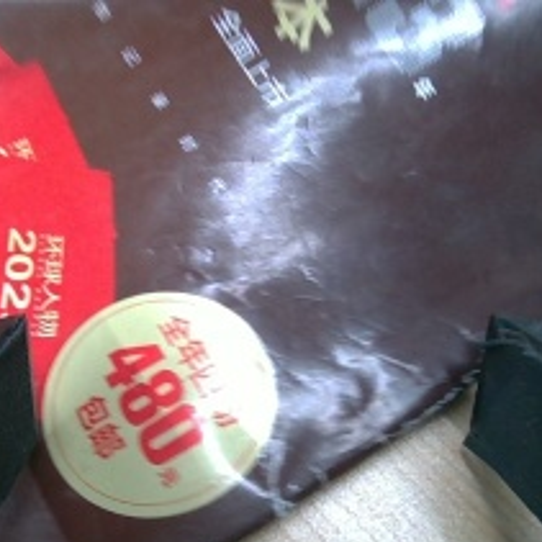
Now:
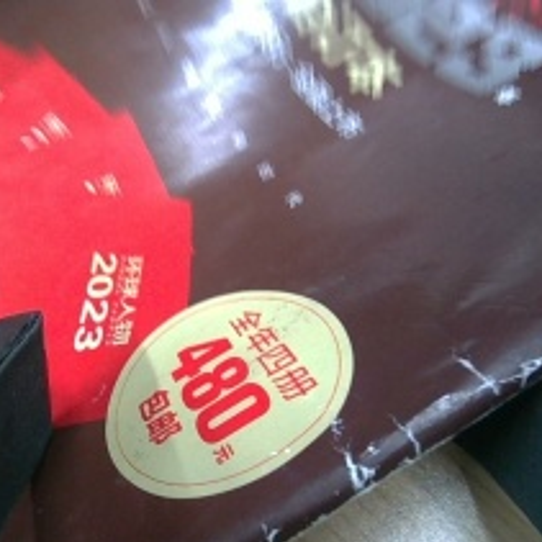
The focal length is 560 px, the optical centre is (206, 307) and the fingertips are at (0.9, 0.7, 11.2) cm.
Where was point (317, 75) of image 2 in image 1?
[241, 28]
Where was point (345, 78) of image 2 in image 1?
[272, 16]
